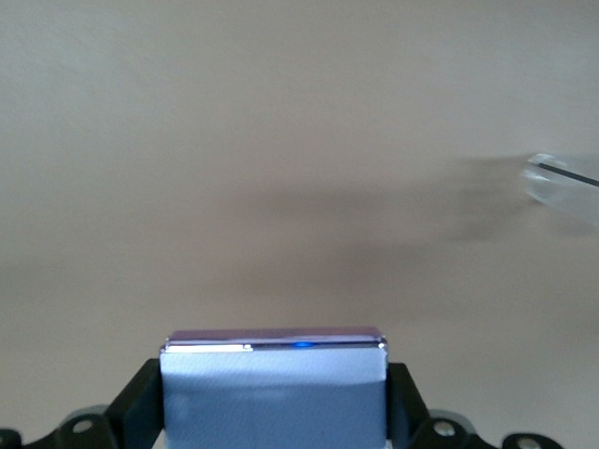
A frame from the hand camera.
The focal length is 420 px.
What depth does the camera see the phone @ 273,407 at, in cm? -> 13.4
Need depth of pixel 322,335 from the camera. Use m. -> 0.139
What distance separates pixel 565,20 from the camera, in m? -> 0.465
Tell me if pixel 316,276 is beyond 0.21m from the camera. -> Yes.
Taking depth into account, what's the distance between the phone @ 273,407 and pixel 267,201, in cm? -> 34.2
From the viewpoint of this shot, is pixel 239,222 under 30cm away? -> No.
